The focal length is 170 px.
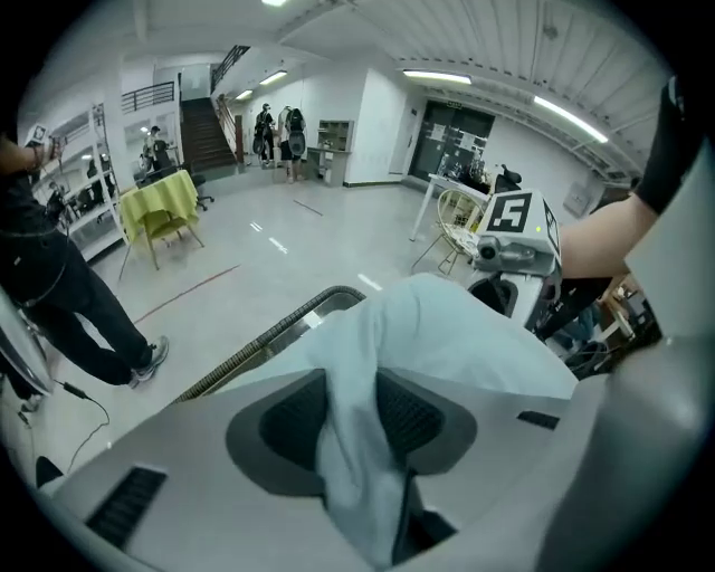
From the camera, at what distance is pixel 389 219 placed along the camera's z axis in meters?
2.272

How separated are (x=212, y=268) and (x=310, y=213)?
1.327 m

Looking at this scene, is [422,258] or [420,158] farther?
[420,158]

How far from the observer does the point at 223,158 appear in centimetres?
315.8

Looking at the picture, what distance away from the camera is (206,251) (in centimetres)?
127.3

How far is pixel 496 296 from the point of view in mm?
166

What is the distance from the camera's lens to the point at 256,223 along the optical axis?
1.715m

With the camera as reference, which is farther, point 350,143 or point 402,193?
point 402,193

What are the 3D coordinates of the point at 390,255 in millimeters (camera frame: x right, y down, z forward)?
(364, -306, 1625)

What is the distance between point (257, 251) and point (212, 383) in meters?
1.453

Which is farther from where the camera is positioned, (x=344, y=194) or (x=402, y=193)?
(x=402, y=193)

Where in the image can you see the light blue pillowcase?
(458, 334)

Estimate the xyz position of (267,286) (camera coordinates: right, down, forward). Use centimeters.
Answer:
(-61.4, 0.3, 112.7)

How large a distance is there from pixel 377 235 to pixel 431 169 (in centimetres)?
403.5

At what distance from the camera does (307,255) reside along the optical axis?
56.46 inches

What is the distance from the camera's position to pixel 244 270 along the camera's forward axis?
1.191m

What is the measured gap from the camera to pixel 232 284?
1.084 metres

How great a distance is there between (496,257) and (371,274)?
1223 millimetres
